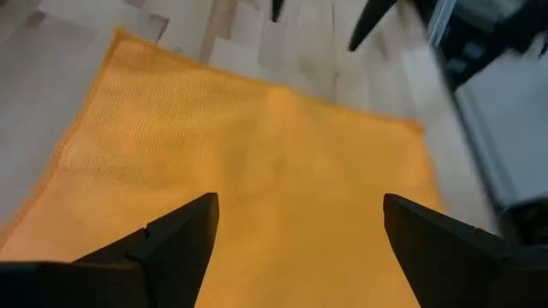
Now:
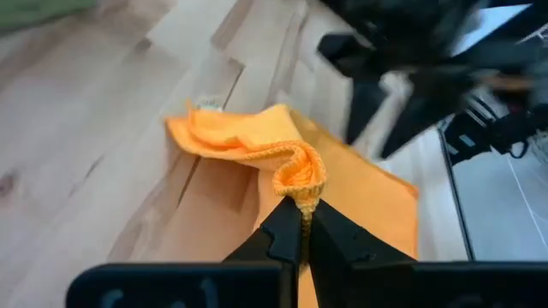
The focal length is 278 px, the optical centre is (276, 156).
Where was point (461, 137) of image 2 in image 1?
[466, 47]
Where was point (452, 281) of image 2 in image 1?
on the gripper
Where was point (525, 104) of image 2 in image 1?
moved
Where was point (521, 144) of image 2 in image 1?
[542, 35]
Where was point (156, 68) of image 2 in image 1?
[55, 40]
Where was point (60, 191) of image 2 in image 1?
out of view
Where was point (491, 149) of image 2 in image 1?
[506, 50]
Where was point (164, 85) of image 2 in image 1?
[68, 56]
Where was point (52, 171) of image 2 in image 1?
out of view
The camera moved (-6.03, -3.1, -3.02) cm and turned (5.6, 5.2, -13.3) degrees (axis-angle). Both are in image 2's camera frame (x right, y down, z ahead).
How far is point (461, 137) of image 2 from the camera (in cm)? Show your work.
In image 1: (466, 47)
Lens distortion: small
With the camera's turn undone = (466, 47) rotated by (-5.6, -5.2, 13.3) degrees = (442, 122)
Parallax in x = 442 - 461 = -19 px
Pixels from centre = 442 - 276 = 166 px
Depth = (focal length * move right - pixels from centre * move ahead) / parallax = (278 * (-6.03) - 166 * (-3.02)) / (-19) = (-1676.34 - (-501.32)) / (-19) = -1175.02 / (-19) = 61.8 cm
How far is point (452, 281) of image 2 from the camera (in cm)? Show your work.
In image 1: it moves with the camera, so can't triangulate
Depth: about 3.5 cm
